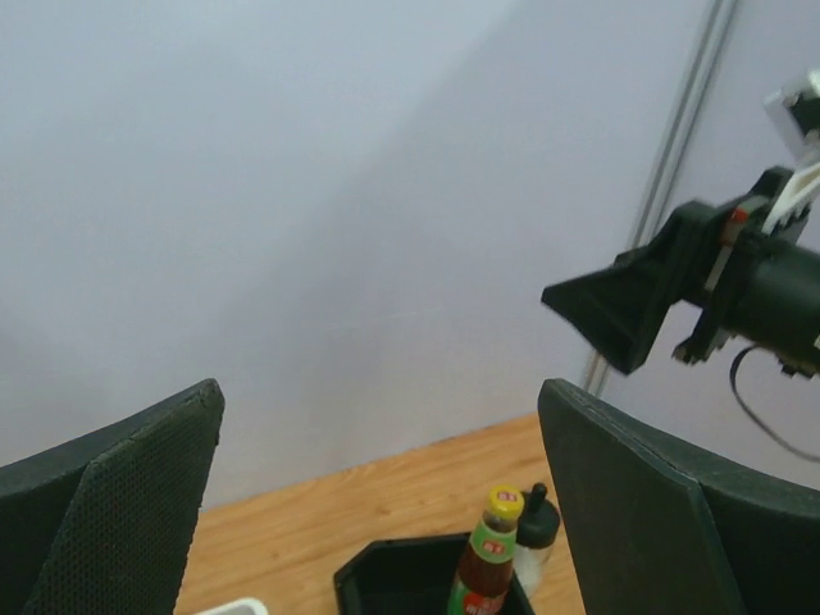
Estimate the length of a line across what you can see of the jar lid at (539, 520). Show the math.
Real size ≈ 6.4 cm
Endpoints: (535, 547), (545, 486)
Apparent size = √((545 − 535)² + (547 − 486)²) = 62 px
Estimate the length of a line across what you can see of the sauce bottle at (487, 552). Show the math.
Real size ≈ 4.2 cm
Endpoints: (467, 547), (511, 559)
Apparent size = √((511 − 467)² + (559 − 547)²) = 46 px
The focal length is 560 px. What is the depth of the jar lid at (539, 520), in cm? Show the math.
Depth = focal length × real size ÷ apparent size = 560 × 6.4 ÷ 62 = 57.8 cm
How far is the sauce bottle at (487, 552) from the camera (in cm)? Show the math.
Depth = focal length × real size ÷ apparent size = 560 × 4.2 ÷ 46 = 51.1 cm
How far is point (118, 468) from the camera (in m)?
0.090
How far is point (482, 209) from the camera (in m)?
0.689
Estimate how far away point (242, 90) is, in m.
0.492
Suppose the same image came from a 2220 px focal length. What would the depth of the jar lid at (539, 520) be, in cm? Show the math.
Depth = focal length × real size ÷ apparent size = 2220 × 6.4 ÷ 62 = 229.2 cm
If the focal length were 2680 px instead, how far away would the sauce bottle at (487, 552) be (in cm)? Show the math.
Depth = focal length × real size ÷ apparent size = 2680 × 4.2 ÷ 46 = 244.7 cm
